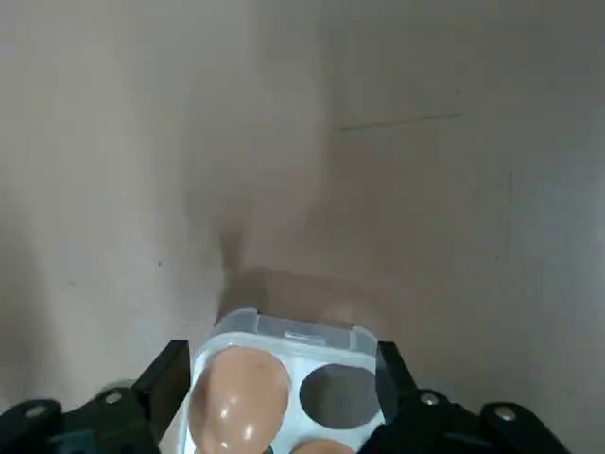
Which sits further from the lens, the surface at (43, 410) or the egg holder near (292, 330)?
The egg holder near (292, 330) is the farther one.
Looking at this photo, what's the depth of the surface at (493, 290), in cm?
Somewhere near 19.4 centimetres.
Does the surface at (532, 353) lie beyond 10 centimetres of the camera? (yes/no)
yes
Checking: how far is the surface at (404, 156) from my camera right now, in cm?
Depth: 18.1 centimetres.
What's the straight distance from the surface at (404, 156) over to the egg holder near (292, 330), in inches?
Somewhere around 4.1 inches.
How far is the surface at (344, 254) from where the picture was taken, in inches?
About 7.6 inches.
